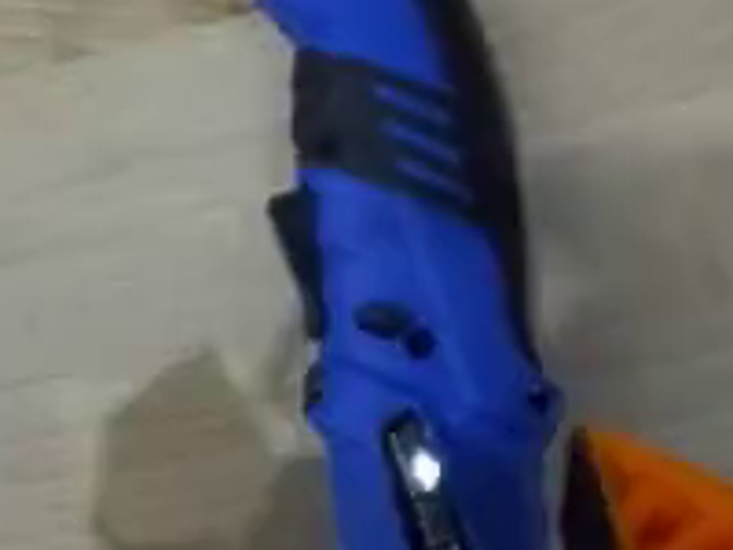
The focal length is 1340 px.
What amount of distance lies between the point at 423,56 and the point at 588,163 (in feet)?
0.180

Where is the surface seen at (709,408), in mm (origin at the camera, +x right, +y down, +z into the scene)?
(79, 32, 322)

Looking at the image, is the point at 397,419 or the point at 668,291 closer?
the point at 397,419

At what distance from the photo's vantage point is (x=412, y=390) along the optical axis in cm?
28.5

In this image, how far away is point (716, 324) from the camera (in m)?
0.323

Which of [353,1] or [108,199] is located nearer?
[353,1]

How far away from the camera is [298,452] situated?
1.068ft

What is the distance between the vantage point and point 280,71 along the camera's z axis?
333mm

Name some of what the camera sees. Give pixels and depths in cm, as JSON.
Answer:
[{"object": "screwdriver", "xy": [412, 496], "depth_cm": 28.1}]

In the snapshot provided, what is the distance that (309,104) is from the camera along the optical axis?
0.988 ft

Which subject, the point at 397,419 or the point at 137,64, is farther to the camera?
the point at 137,64

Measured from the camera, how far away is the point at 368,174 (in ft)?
0.962

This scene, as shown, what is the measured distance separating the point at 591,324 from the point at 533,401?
0.037 metres

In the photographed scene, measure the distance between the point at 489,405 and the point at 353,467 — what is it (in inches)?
1.24

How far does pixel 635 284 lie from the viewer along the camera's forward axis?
32.5 centimetres

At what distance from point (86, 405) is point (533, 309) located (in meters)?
0.112

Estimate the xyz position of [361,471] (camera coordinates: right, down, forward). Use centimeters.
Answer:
(-0.1, 4.2, 28.6)

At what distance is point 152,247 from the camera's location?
33.2 cm
